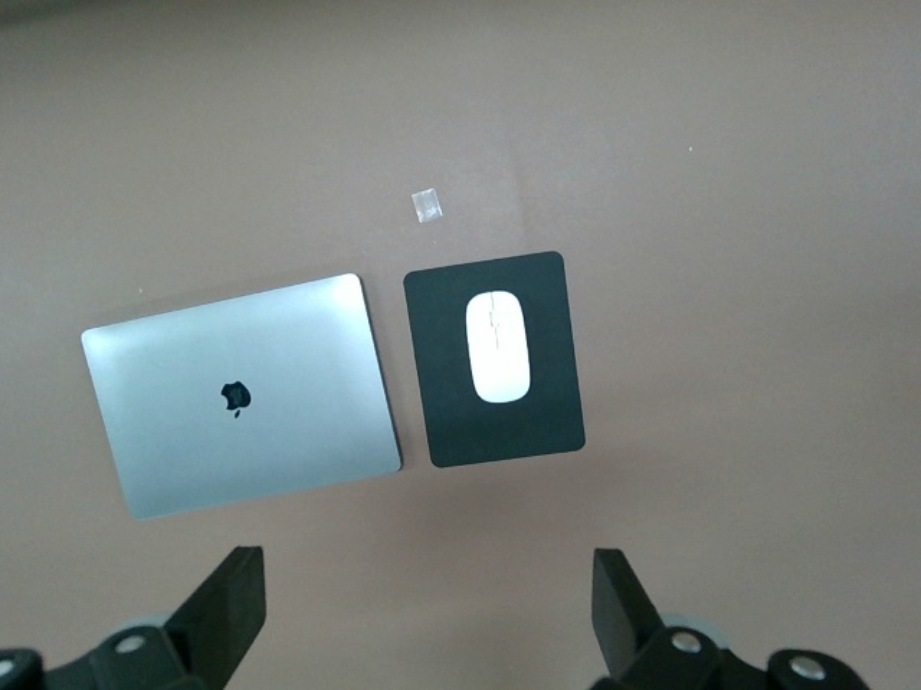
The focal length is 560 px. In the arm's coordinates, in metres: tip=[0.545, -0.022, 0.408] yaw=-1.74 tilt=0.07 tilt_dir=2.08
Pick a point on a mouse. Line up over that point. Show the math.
Mouse: at (497, 337)
Where the gripper would land: (477, 358)
Error right in the picture ≈ 0.021 m
Error up in the picture ≈ 0.022 m
Picture right, in the arm's axes = (cos(yaw), sin(yaw)) = (cos(-1.74), sin(-1.74)) = (-0.168, -0.986)
Picture up, in the arm's axes = (-sin(yaw), cos(yaw)) = (0.986, -0.168)
Move = error right × picture right + error up × picture up = 0.021 × (-0.168, -0.986) + 0.022 × (0.986, -0.168) = (0.018, -0.024) m
New position = tip + move = (0.545, -0.022) + (0.018, -0.024) = (0.563, -0.046) m
Distance to move = √(0.018² + (-0.024)²) = 0.030 m
Lined up to begin with (within 0.02 m)? 0.030 ≥ 0.02, so no
